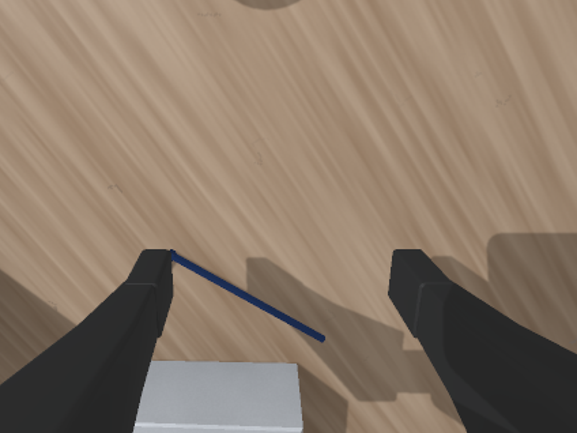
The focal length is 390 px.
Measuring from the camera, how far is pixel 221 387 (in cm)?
15.5

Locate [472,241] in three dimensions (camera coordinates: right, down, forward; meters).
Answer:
(0.064, 0.008, 0.150)

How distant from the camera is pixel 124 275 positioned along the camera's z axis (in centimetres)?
14.9

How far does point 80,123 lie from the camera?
12.3 centimetres

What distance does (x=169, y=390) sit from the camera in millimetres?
152

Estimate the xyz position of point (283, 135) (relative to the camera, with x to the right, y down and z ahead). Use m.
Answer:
(-0.002, -0.028, 0.130)

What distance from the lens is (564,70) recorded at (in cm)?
12.7

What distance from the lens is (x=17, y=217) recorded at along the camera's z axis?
0.447 ft

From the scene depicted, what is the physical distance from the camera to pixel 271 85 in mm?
123

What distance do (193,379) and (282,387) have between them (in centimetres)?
3.5

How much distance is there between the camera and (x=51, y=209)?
136mm

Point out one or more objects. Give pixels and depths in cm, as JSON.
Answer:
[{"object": "hex key", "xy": [246, 296], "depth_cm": 15.2}]

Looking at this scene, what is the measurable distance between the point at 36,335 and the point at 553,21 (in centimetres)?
21.8
